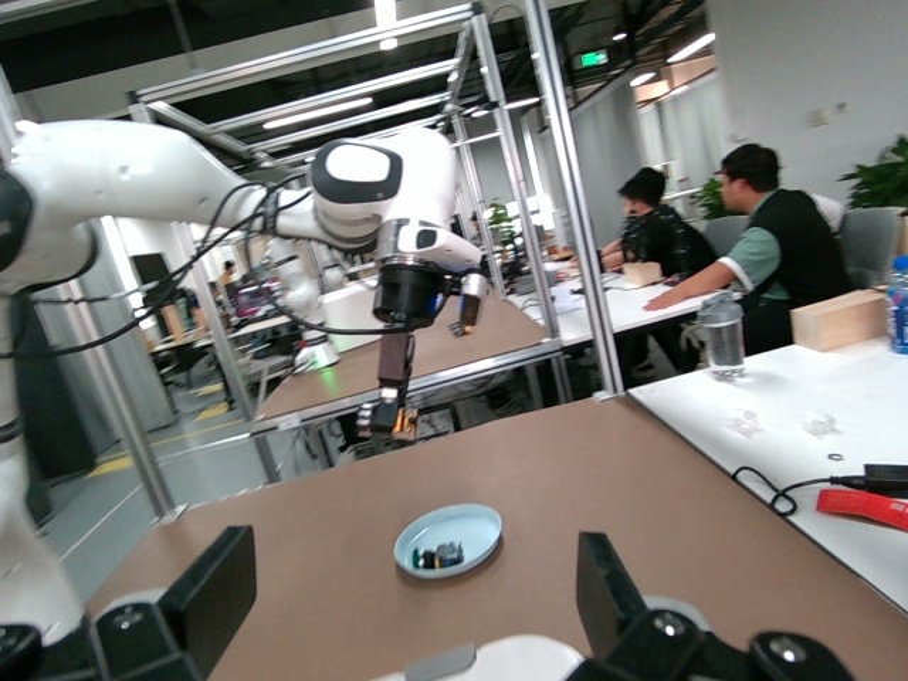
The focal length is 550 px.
Am I to the right of the switch at 386,420, meaning I should slide left? Write 1 for yes and 0 for no.

1

From the fingertips, how far forward (along the gripper axis) is the switch at 386,420?

42.6 cm from the fingertips.

